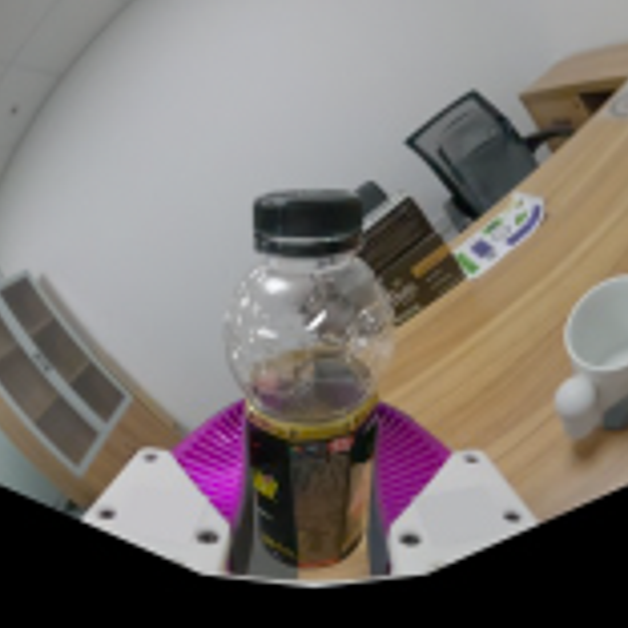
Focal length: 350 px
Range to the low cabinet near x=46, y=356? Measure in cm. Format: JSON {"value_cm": 160.9}
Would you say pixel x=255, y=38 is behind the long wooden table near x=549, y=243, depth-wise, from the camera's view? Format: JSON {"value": true}
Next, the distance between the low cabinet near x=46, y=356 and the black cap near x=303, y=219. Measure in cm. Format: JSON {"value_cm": 220.6}
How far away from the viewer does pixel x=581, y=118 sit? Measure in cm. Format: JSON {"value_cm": 85.4}
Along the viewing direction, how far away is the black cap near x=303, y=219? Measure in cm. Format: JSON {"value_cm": 9.1}
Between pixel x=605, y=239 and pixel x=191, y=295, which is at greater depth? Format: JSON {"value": "pixel x=191, y=295"}
